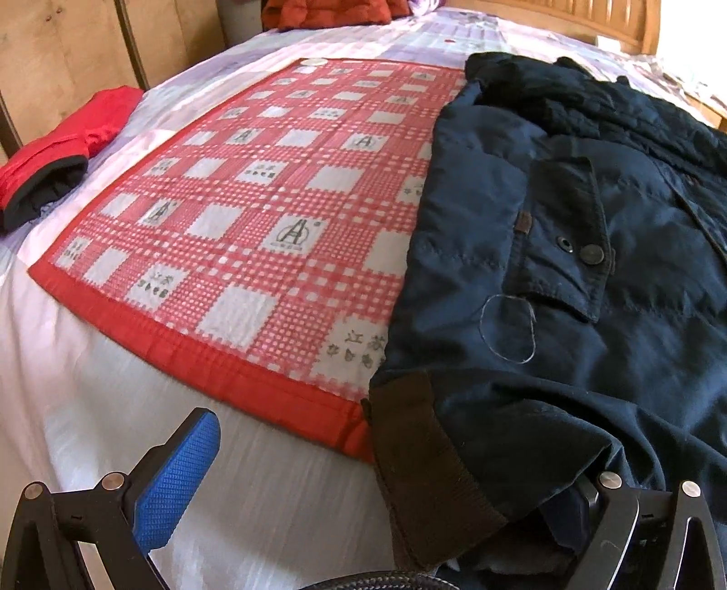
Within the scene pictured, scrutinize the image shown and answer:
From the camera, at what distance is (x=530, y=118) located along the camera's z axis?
264 millimetres

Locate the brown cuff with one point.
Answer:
[423,463]

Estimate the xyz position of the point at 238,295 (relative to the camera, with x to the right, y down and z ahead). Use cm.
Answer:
(-7.6, -0.5, 17.7)

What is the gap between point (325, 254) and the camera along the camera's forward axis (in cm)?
19.5

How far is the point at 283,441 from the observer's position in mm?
132

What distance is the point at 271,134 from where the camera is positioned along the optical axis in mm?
301

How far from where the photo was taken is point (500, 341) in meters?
0.136

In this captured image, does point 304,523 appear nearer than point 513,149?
Yes

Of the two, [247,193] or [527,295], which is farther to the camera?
[247,193]

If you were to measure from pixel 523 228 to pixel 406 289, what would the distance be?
0.306 feet

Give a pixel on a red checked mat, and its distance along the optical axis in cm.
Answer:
[255,218], 21.7 cm

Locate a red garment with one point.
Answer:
(68, 145)

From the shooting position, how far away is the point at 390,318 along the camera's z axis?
158 millimetres

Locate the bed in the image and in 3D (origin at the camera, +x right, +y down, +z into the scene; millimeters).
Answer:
[273, 490], at (-41, 86, 118)

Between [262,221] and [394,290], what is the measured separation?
0.113m

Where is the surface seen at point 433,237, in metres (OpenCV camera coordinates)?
(0.041, -0.039, 0.175)

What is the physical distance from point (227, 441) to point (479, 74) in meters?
0.444

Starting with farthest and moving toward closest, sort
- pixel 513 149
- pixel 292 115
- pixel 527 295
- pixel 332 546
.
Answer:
pixel 292 115, pixel 513 149, pixel 527 295, pixel 332 546

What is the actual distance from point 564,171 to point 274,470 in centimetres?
29.0

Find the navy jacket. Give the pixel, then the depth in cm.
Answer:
(568, 272), 15.7 cm

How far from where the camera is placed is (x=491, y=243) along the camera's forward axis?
0.561 feet

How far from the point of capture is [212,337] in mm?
161
